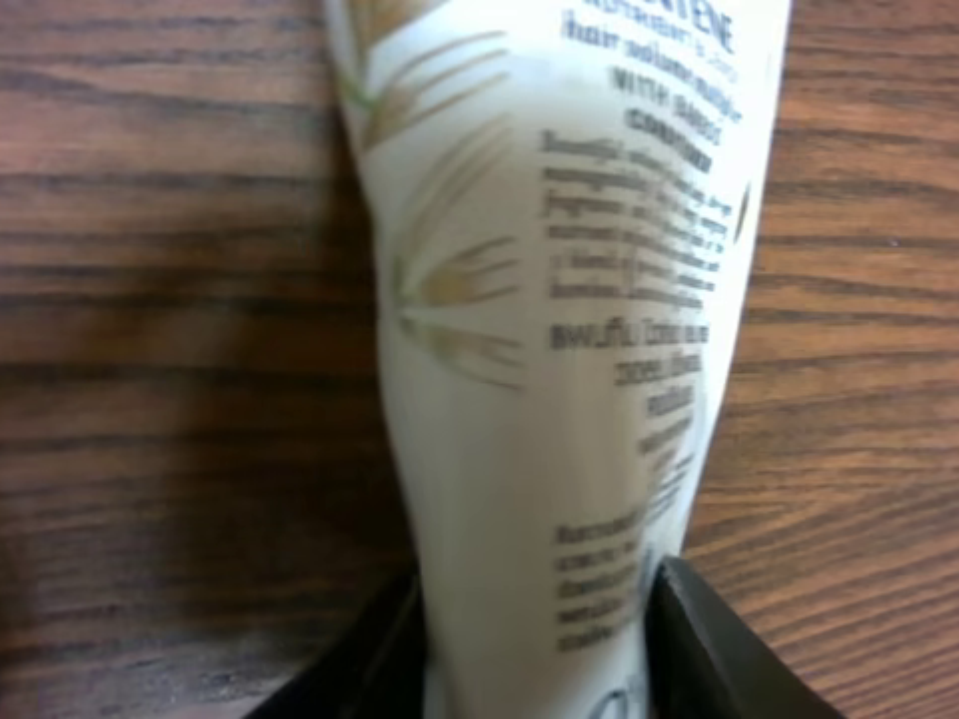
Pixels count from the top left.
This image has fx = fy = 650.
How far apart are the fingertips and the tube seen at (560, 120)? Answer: 65 millimeters.
